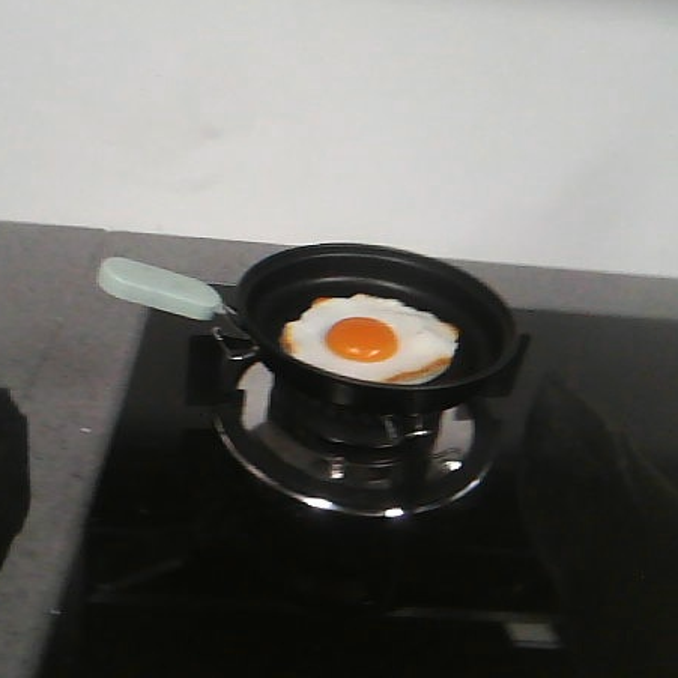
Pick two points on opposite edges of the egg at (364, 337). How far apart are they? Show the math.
Physical size ~ 9.9 cm
Opposite edges: (287, 323), (453, 353)
Size in pixels = sqrt((453 - 287)**2 + (353 - 323)**2) = 169 px
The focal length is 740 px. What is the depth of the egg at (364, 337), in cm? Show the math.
Distance = focal length * physical size / size in pixels = 740 * 9.9 / 169 = 43.3 cm
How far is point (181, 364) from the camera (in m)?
0.515
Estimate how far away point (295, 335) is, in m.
0.431
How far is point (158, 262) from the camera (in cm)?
65.5
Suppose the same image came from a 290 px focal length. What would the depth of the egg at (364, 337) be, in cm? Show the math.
Distance = focal length * physical size / size in pixels = 290 * 9.9 / 169 = 17.0 cm
